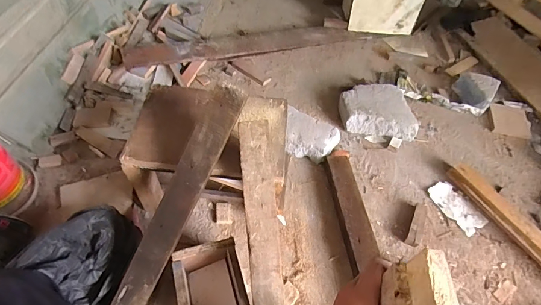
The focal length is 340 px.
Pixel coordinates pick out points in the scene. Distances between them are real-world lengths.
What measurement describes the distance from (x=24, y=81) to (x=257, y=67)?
2.220 feet

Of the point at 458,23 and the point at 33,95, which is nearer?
the point at 33,95

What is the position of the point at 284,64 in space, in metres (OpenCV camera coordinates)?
(0.048, -0.311, 1.195)

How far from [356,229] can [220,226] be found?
1.064 ft

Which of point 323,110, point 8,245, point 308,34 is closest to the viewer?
point 8,245

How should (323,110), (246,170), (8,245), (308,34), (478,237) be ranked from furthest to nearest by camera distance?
(308,34) → (323,110) → (478,237) → (8,245) → (246,170)

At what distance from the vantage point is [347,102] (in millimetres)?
1022

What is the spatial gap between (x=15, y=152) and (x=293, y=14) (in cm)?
109.7

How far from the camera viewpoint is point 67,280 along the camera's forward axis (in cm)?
62.0

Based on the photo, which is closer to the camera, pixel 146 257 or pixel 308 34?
pixel 146 257

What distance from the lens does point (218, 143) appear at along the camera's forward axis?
0.612 meters

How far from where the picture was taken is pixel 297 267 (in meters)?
0.765

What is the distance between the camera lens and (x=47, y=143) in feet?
2.941

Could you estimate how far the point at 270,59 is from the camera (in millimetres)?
1198

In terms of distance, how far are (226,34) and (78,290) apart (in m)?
0.972

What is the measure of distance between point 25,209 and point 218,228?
0.458 m

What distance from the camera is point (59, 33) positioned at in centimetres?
100.8

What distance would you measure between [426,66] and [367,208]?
0.678 metres

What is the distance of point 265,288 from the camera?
604 millimetres

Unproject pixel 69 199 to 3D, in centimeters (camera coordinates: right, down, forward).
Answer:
(-48.7, 11.5, 81.6)

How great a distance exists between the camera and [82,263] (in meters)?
0.640

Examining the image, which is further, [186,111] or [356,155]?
[356,155]

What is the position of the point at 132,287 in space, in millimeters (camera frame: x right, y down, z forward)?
(-261, 256, 637)
